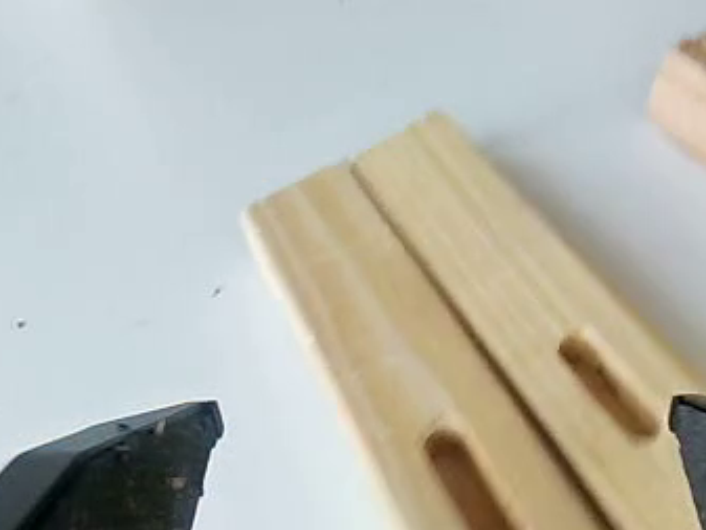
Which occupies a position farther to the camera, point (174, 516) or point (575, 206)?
point (575, 206)

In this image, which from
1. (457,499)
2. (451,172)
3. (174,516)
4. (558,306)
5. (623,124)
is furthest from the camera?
(623,124)

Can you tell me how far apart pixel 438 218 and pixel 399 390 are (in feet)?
0.184

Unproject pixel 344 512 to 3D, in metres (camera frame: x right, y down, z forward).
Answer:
(-0.002, 0.055, 0.135)

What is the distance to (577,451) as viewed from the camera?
11.8cm

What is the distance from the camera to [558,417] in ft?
0.406

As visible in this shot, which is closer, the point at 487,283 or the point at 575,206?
the point at 487,283

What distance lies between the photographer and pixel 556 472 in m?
0.116

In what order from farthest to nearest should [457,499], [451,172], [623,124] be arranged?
[623,124], [451,172], [457,499]

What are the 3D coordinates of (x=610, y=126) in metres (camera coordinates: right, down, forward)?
(0.092, -0.049, 0.228)

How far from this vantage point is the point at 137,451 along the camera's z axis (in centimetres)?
7.8

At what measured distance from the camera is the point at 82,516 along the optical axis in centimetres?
6.6

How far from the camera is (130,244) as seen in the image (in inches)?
8.28

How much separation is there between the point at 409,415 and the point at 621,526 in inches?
1.84

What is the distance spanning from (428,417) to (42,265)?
137mm

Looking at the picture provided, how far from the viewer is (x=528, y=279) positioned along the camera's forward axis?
0.152 metres

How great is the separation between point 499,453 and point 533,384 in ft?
0.062

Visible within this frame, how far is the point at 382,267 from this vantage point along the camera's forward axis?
0.162 meters

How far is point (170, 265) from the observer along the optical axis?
20.1cm

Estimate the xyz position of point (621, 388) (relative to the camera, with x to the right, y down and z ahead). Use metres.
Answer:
(0.057, 0.026, 0.127)

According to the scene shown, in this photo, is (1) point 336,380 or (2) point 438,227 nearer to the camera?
(1) point 336,380

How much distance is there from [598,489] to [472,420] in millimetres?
28

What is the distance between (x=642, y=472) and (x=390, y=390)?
0.054 meters
